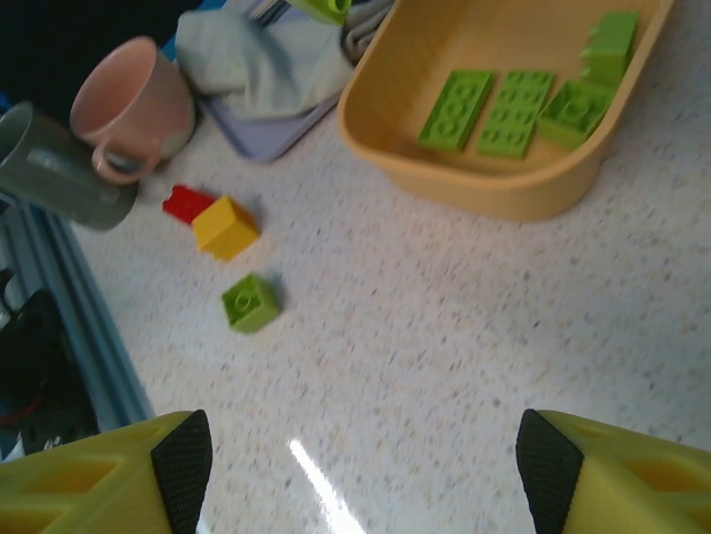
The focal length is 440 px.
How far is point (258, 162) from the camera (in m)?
0.388
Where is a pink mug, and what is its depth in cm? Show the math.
Pixel: (133, 106)
Endpoints: (87, 143), (182, 75)
Apparent span = √((182 - 87)² + (143 - 75)²) = 117 px
True span ≈ 11.2 cm
Depth = focal length × true span / apparent span = 440 × 11.2 / 117 = 42.1 cm
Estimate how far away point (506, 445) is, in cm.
22.4
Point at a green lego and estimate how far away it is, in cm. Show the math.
Pixel: (250, 302)
Endpoints: (228, 318), (273, 288)
Apparent span = √((273 - 228)² + (318 - 288)²) = 54 px
True span ≈ 3.9 cm
Depth = focal length × true span / apparent span = 440 × 3.9 / 54 = 31.8 cm
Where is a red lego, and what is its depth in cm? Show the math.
Pixel: (186, 203)
Endpoints: (178, 220), (195, 190)
Apparent span = √((195 - 178)² + (220 - 190)²) = 34 px
True span ≈ 3.1 cm
Depth = focal length × true span / apparent span = 440 × 3.1 / 34 = 40.1 cm
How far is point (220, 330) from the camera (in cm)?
34.0
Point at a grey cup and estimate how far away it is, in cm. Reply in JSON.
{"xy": [50, 167], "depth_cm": 37.4}
